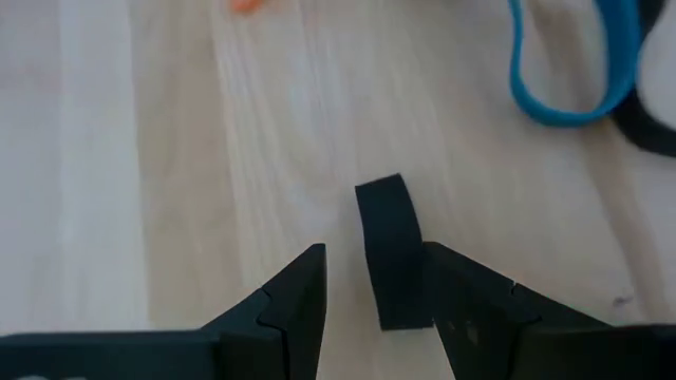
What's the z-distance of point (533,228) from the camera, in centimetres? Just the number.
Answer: 12.4
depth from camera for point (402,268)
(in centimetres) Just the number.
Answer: 12.2
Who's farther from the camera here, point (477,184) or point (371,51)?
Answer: point (371,51)
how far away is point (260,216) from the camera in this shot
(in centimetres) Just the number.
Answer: 14.7
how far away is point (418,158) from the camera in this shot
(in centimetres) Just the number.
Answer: 13.7
